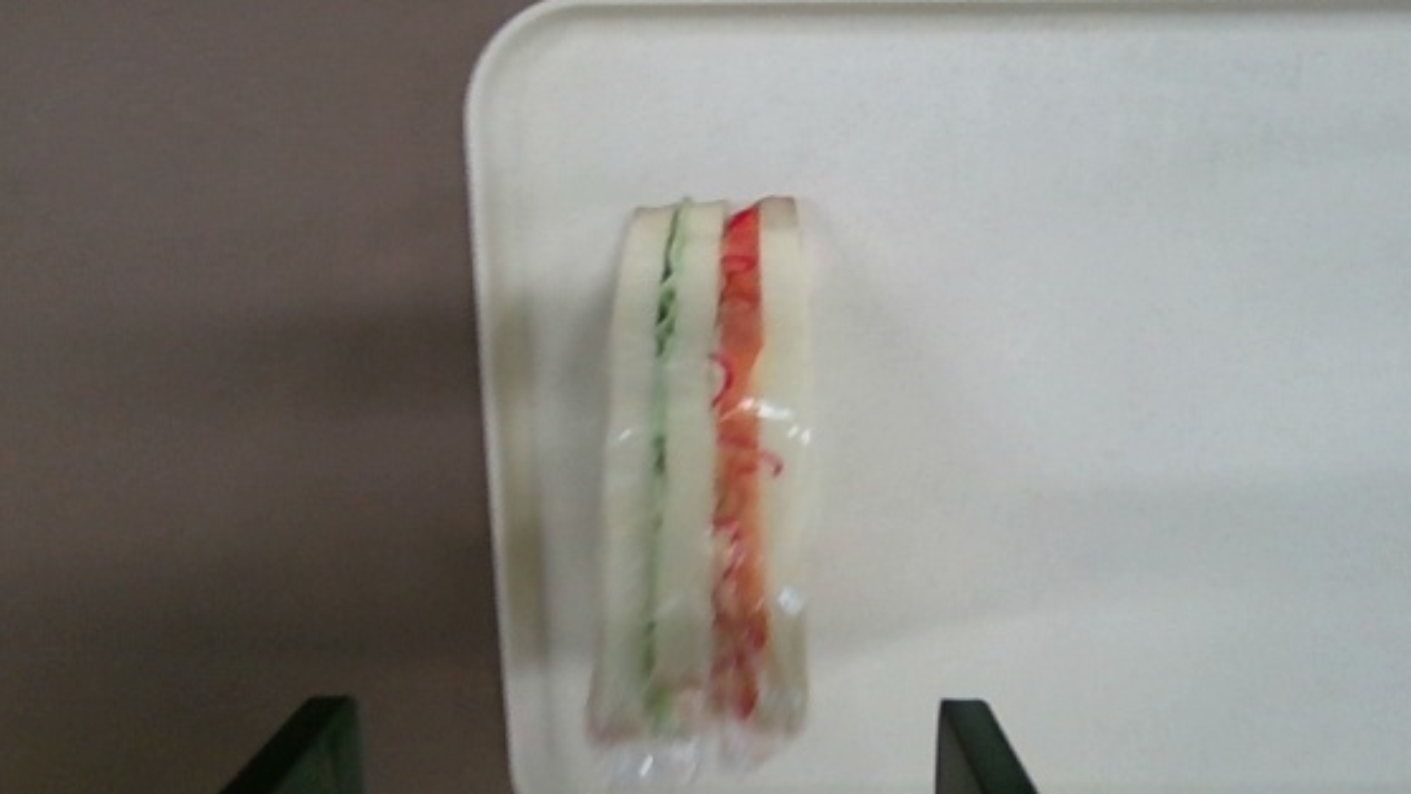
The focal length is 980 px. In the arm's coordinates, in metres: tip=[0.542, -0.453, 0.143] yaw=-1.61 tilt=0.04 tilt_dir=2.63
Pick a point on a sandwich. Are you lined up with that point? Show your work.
Sandwich: pixel (701, 476)
Going straight down, the gripper lands at: (677, 590)
Offset right in the picture ≈ 0.005 m
Offset up in the picture ≈ 0.020 m
Picture right, in the arm's axes = (cos(yaw), sin(yaw)) = (cos(-1.61), sin(-1.61)) = (-0.039, -0.999)
Picture up, in the arm's axes = (-sin(yaw), cos(yaw)) = (0.999, -0.039)
Move = offset right × picture right + offset up × picture up = 0.005 × (-0.039, -0.999) + 0.020 × (0.999, -0.039) = (0.020, -0.006) m
New position = tip + move = (0.542, -0.453) + (0.020, -0.006) = (0.562, -0.459) m
Distance to move = √(0.020² + (-0.006)²) = 0.021 m
Lined up (within 0.02 m)? 0.021 ≥ 0.02, so no
